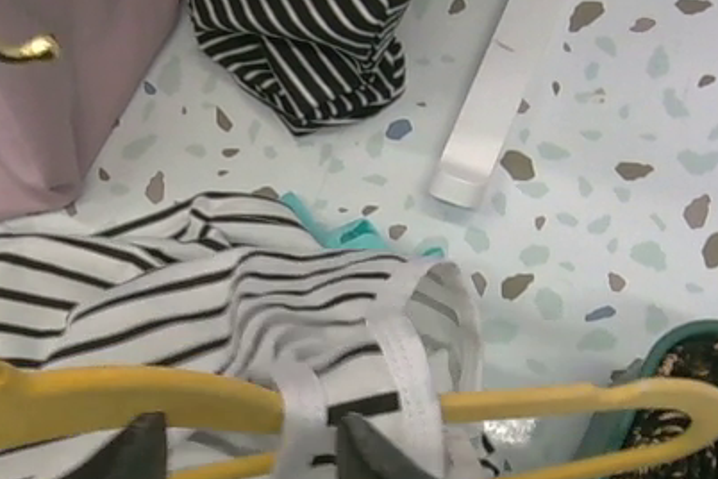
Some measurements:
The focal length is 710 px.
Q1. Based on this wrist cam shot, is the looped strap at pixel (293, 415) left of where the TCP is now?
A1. No

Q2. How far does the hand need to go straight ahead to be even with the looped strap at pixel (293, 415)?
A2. 0.016 m

